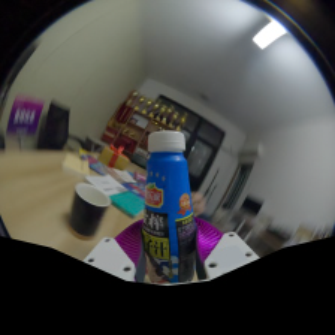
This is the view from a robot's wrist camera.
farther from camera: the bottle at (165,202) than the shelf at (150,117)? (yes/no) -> No
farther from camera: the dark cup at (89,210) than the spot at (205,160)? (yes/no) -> No
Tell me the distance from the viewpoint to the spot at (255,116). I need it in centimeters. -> 262.9 cm
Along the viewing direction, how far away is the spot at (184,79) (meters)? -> 2.809 m
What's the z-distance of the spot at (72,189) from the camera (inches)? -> 13.3 in
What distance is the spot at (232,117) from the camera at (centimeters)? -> 338.2 cm
